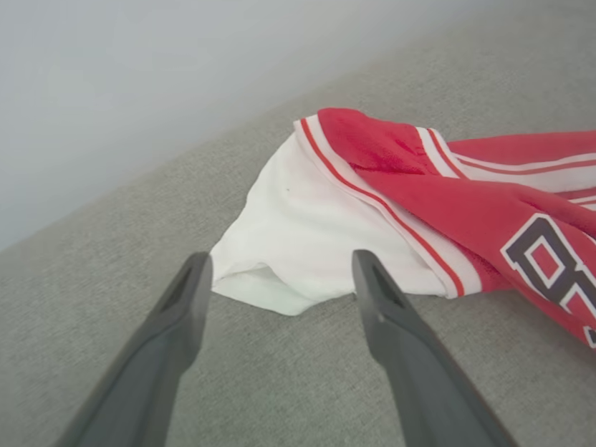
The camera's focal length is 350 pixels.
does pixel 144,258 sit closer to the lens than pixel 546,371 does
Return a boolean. False
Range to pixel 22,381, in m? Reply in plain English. As far as I can tell, pixel 22,381 is 0.224 meters from the camera.
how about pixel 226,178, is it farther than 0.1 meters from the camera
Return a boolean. True
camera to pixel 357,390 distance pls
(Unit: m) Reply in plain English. The camera sees pixel 357,390 at a depth of 0.195 meters.
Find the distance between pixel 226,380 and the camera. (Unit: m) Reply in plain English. The z-distance from the camera to pixel 226,380 is 0.207 meters.
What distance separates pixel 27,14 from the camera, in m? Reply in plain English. Looking through the camera, pixel 27,14 is about 0.269 meters away.
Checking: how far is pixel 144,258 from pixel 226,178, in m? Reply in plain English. Between pixel 144,258 and pixel 226,178, the distance is 0.090 meters.
